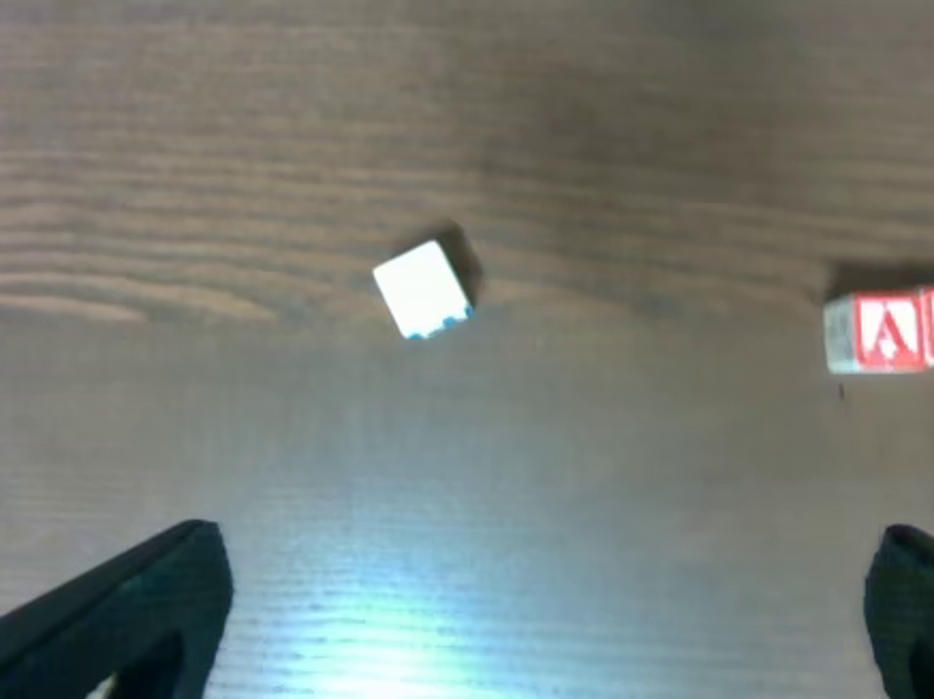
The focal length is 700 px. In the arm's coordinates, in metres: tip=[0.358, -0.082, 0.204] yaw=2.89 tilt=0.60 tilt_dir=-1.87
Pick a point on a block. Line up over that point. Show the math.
Block: at (415, 278)
Going straight down, the gripper lands at: (521, 460)
Gap right in the image ≈ -0.045 m
Gap up in the image ≈ 0.074 m
Image right, in the arm's axes = (cos(yaw), sin(yaw)) = (cos(2.89), sin(2.89)) = (-0.969, 0.249)
Image up, in the arm's axes = (-sin(yaw), cos(yaw)) = (-0.249, -0.969)
Move = gap right · image right + gap up · image up = -0.045 · (-0.969, 0.249) + 0.074 · (-0.249, -0.969) = (0.025, -0.083) m
Target = tip + move = (0.358, -0.082) + (0.025, -0.083) = (0.383, -0.165) m
Distance to move = √(0.025² + (-0.083)²) = 0.087 m
Lined up already (within 0.02 m)? 0.087 ≥ 0.02, so no
